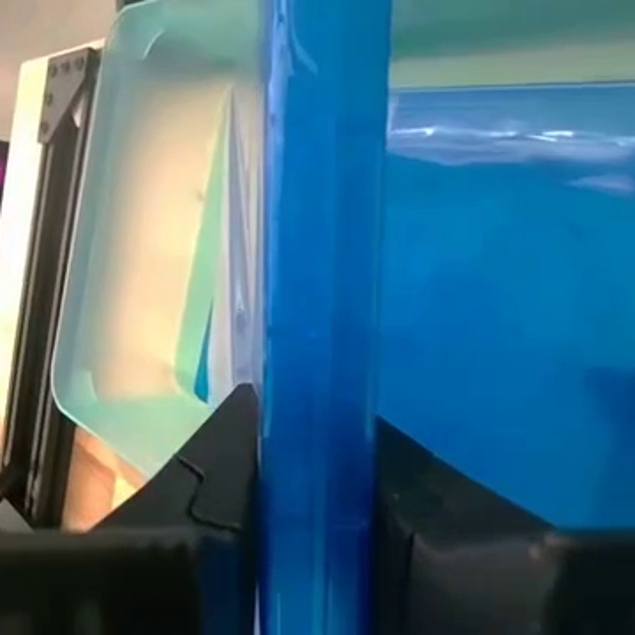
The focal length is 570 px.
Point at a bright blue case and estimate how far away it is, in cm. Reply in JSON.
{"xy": [323, 302], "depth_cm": 6.6}
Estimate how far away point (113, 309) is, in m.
0.297
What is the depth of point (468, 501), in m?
0.062
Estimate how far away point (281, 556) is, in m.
0.069
